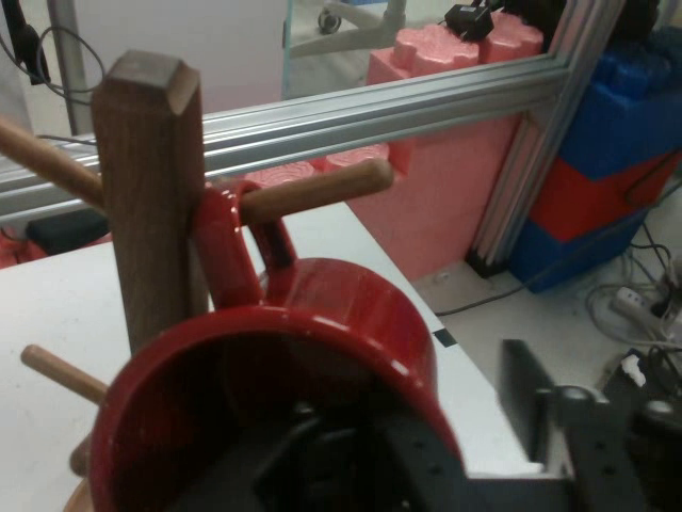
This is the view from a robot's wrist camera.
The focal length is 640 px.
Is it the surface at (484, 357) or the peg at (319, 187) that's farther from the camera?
The surface at (484, 357)

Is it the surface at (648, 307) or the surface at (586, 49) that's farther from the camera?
The surface at (648, 307)

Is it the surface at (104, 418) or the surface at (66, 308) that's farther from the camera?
The surface at (66, 308)

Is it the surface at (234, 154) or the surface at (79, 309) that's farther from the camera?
The surface at (234, 154)

